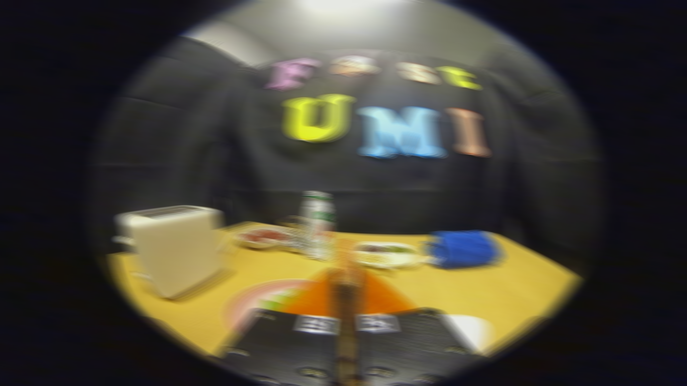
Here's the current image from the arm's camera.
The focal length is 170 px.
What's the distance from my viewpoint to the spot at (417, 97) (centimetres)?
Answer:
66.3 cm
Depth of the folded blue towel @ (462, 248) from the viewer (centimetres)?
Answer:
32.0 cm
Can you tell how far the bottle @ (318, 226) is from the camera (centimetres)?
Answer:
40.8 cm
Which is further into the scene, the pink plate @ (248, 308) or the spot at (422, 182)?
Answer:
the spot at (422, 182)
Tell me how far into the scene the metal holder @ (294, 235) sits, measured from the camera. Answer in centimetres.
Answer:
45.4 cm
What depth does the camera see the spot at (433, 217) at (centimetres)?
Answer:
68.8 cm
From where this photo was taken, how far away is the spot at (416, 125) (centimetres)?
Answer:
67.5 cm
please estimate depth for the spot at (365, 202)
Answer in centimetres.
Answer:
72.5 cm
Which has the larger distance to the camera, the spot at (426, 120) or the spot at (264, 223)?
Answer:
the spot at (264, 223)
